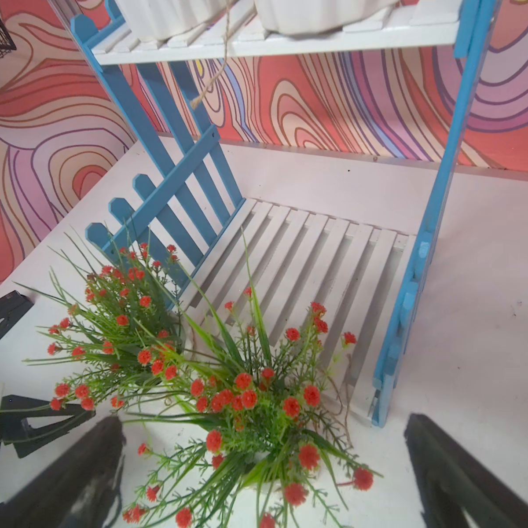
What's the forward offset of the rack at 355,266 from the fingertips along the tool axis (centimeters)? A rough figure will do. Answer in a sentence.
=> Counting only the direction the gripper points, the rack at 355,266 is ahead of the jaw tips by 29 centimeters.
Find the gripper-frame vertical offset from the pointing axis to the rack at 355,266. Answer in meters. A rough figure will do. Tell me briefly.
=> It's 0.09 meters down in the gripper's frame.
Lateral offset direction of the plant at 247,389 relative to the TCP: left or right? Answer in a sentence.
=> Relative to the gripper, the plant at 247,389 is on the left.
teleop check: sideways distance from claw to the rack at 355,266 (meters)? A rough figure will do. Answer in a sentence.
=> Taken left-right from the claw, the rack at 355,266 is located 0.11 meters right.
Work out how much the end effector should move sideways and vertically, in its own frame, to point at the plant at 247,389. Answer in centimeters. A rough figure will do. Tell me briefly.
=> Move 1 centimeter left and 5 centimeters down.
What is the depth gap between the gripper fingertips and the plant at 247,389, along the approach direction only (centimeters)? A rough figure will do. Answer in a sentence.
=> The plant at 247,389 lies ahead of the gripper tips, along the gripper axis, by 6 centimeters.
